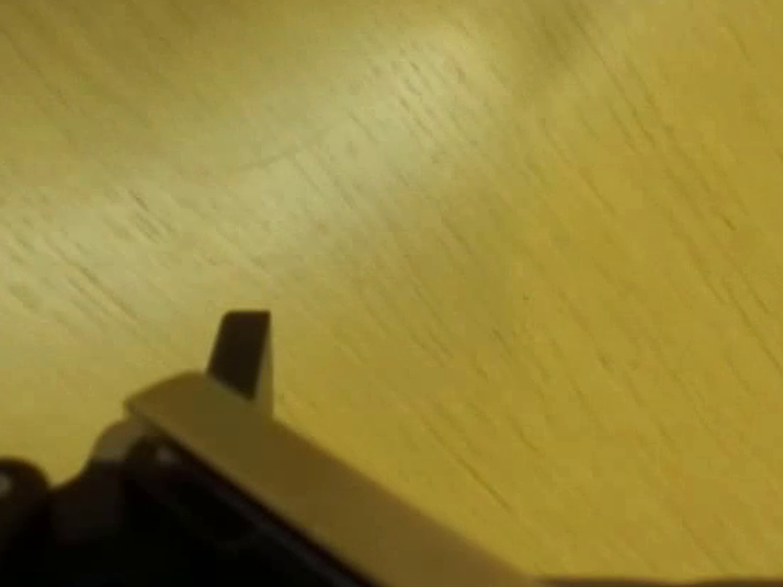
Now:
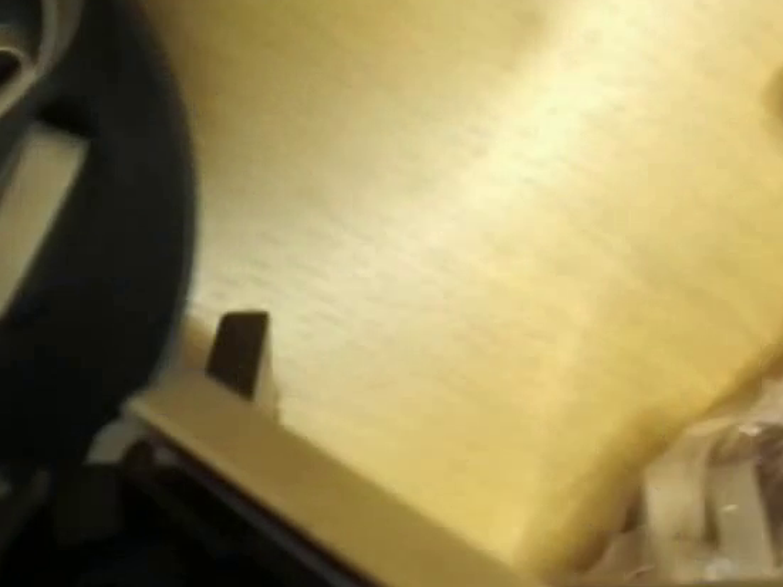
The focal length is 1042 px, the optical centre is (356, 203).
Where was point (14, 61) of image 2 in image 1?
out of view
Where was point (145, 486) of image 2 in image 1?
on the gripper
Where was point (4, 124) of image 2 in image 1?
out of view
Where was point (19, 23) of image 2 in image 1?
out of view
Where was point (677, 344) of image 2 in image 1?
out of view
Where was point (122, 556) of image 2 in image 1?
on the gripper
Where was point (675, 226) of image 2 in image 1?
out of view
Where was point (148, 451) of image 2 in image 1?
on the gripper
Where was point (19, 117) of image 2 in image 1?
out of view
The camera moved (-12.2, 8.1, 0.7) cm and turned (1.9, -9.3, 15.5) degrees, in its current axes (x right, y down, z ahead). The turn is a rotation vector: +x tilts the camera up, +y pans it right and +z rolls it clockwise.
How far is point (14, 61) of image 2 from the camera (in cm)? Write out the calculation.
Same point in image 1: out of view, so can't triangulate
Depth ≈ 24.3 cm
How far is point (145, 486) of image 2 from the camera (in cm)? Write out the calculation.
Same point in image 1: it moves with the camera, so can't triangulate
Depth ≈ 10.7 cm
